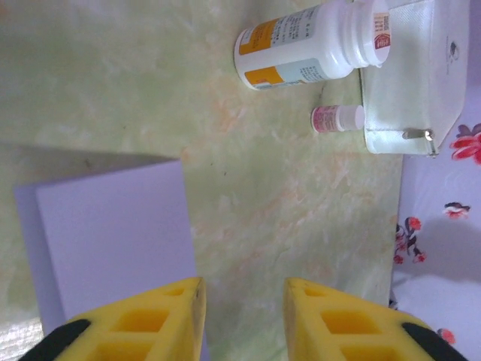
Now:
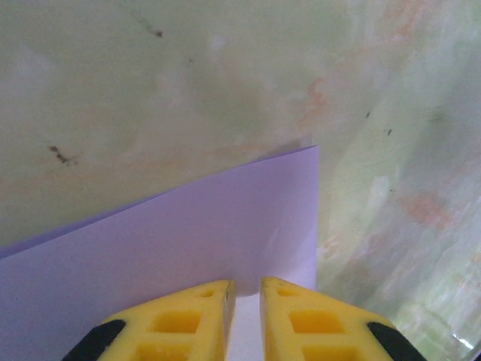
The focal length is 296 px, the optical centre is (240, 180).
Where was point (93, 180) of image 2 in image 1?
[96, 174]
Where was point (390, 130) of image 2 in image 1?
[225, 172]
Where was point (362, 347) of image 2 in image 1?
on the gripper
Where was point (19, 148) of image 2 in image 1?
[76, 158]
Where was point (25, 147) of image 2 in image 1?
[78, 158]
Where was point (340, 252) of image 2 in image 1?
[205, 233]
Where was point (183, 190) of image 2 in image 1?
[128, 183]
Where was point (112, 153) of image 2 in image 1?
[104, 164]
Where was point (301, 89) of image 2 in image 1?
[178, 150]
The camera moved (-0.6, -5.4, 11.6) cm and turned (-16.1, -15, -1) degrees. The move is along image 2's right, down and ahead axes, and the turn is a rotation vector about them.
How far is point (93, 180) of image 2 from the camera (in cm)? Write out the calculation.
Match in image 1: (96, 174)
Lens distortion: small
Without the rotation = (96, 174) rotated by (16.1, 15, 1) degrees = (180, 90)
Shift in y = 90 − 180 = -90 px
Pixels from centre = 90 − 180 = -90 px
Depth = (focal length × move down − pixels from centre × move ahead) / shift = (296 × (-5.4) − (-90) × 11.6) / (-90) = (-1598.4 − (-1044)) / (-90) = -554.4 / (-90) = 6.2 cm
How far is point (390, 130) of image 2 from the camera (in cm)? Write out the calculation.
Match in image 1: (225, 172)
Lens distortion: small
Without the rotation = (225, 172) rotated by (16.1, 15, 1) degrees = (306, 85)
Shift in x = 306 − 390 = -84 px
Pixels from centre = 306 − 240 = 66 px
Depth = (focal length × move right − pixels from centre × move ahead) / shift = (296 × (-0.6) − 66 × 11.6) / (-84) = (-177.6 − 765.6) / (-84) = -943.2 / (-84) = 11.2 cm
